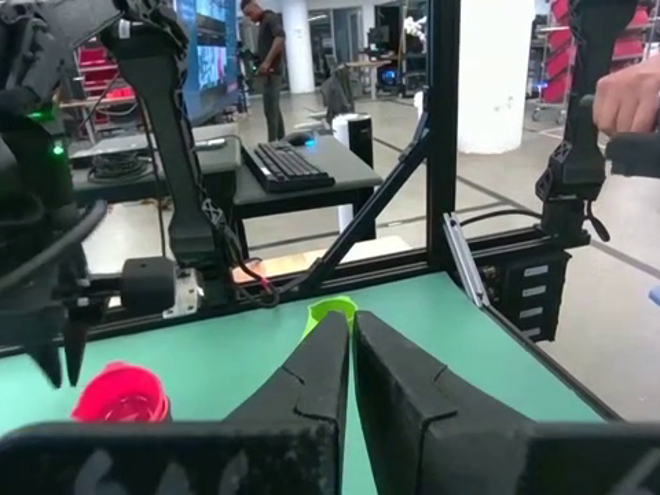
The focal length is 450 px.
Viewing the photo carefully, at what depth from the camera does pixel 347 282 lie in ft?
2.335

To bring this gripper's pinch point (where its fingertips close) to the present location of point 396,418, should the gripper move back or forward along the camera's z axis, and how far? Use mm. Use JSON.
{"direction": "back", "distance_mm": 40}

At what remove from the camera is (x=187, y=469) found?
35mm

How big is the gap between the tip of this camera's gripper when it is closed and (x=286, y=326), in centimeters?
53.5

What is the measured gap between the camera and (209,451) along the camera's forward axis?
0.114 ft

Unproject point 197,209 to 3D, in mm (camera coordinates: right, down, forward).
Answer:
(-175, -50, 580)

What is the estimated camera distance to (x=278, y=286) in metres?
0.715

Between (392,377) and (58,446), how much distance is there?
4.9 cm

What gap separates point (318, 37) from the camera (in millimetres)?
4647

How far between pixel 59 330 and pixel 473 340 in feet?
1.554

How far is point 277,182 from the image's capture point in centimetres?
101.0

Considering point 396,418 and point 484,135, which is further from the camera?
point 484,135

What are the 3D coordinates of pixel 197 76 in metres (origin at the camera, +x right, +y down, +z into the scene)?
(-0.296, -0.380, 0.977)

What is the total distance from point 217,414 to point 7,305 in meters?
0.286

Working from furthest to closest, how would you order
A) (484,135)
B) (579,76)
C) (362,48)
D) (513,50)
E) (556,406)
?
(362,48), (484,135), (513,50), (579,76), (556,406)

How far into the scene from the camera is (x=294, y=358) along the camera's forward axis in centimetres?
7.8

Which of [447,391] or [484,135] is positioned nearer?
[447,391]

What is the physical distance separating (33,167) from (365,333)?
0.929ft

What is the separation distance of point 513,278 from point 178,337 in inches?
22.07

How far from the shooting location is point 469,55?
3.936 m

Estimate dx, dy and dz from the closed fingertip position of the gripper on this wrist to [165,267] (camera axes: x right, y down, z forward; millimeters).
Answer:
(-135, -4, 236)

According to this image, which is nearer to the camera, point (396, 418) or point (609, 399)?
point (396, 418)

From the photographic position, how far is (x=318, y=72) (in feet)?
15.595

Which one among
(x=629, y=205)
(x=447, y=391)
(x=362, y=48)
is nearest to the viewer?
(x=447, y=391)

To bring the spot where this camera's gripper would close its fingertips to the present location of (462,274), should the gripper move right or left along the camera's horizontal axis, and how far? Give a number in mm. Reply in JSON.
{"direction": "right", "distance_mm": 195}

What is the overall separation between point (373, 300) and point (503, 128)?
4.047 m

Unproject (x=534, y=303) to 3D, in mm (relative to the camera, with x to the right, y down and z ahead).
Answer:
(365, 100, 813)
